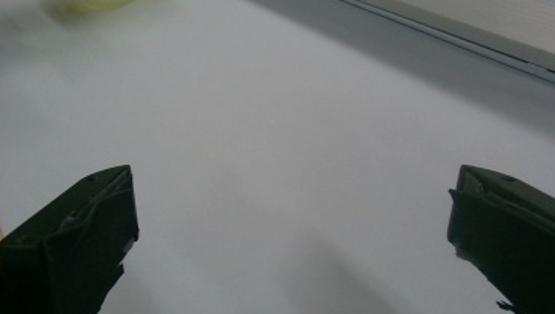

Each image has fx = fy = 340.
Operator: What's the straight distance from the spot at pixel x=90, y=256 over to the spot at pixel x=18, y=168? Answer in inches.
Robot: 6.9 in.
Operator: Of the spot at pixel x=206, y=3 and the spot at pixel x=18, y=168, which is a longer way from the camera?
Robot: The spot at pixel x=206, y=3.
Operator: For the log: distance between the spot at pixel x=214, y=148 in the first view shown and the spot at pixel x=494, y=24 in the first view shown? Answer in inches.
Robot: 7.2 in.
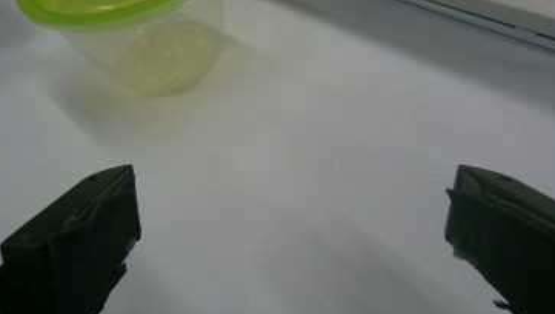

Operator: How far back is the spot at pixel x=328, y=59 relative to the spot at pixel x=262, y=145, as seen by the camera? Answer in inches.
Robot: 1.1 in.
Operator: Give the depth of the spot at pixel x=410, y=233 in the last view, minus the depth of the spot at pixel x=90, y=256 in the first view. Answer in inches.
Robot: 2.7 in.
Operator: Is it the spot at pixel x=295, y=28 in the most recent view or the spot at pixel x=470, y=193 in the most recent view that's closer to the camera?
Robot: The spot at pixel x=470, y=193 in the most recent view.
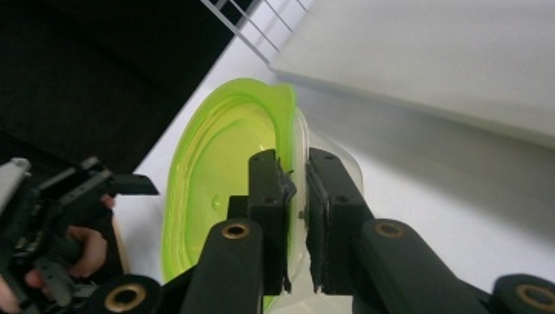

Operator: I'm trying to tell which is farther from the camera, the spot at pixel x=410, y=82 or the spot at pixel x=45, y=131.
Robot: The spot at pixel x=45, y=131.
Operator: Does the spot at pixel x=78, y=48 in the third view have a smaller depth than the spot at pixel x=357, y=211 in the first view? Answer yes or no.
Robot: No.
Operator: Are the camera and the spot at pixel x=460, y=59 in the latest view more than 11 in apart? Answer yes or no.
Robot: No.
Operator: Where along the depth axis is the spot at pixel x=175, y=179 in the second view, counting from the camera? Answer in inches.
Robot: 6.4 in.
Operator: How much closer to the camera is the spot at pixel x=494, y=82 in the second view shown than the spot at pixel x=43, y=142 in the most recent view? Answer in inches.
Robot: 32.7 in.
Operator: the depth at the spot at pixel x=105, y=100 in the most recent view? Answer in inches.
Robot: 42.6 in.
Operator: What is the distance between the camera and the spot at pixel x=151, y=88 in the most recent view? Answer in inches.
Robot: 45.6 in.
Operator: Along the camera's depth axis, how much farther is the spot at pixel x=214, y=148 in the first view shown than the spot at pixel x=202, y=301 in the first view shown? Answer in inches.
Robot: 1.9 in.
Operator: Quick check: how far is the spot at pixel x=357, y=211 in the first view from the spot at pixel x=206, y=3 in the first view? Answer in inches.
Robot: 8.7 in.
